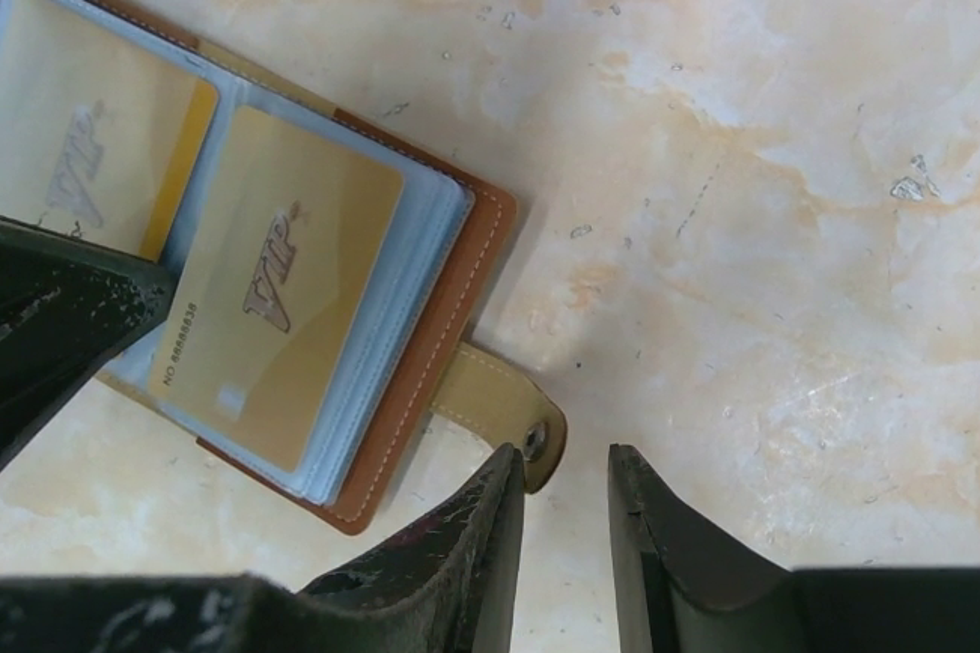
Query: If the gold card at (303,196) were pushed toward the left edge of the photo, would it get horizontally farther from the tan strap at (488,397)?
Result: yes
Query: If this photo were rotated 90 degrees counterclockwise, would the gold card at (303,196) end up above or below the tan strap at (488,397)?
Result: below
